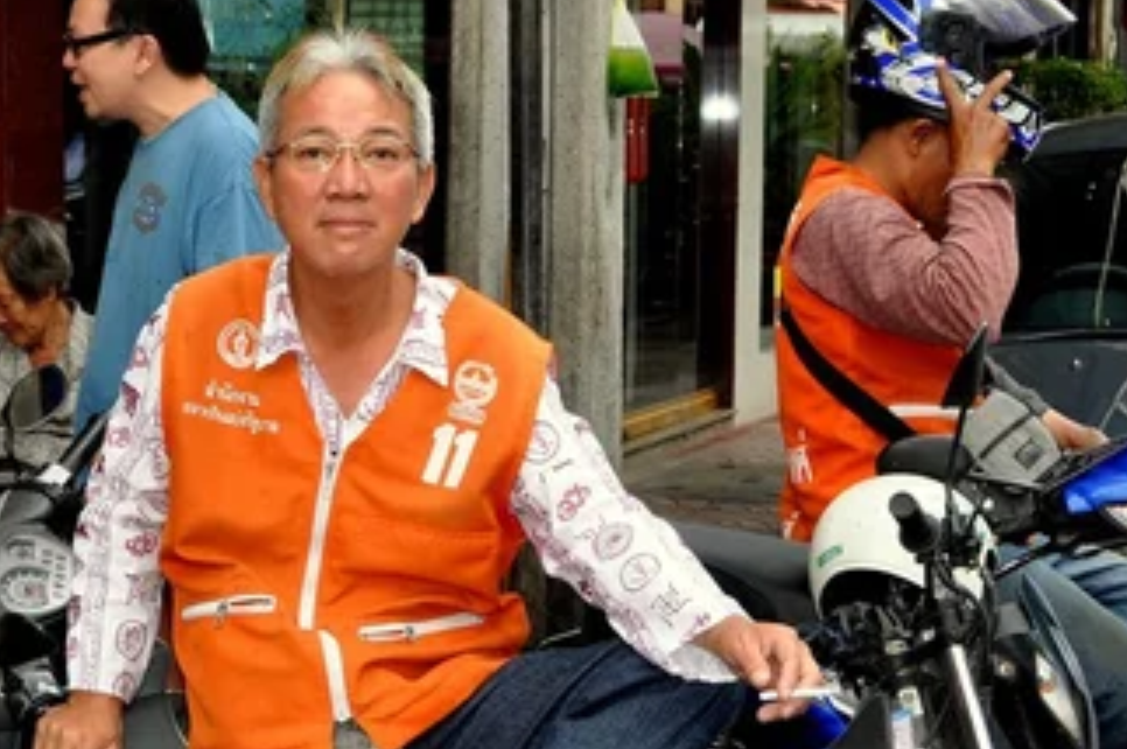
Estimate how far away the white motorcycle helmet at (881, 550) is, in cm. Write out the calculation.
Opposite edges: (808, 545), (995, 545)
Real span ≈ 25.1 cm
Span in the image = 995 - 808 = 187 px
Focal length ≈ 2540 px
Depth = focal length × real span / span in the image = 2540 × 25.1 / 187 = 340.9 cm
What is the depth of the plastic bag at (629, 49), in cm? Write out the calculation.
Opposite edges: (622, 0), (626, 99)
Real span ≈ 28.7 cm
Span in the image = √((626 - 622)² + (99 - 0)²) = 99 px
Depth = focal length × real span / span in the image = 2540 × 28.7 / 99 = 736.3 cm
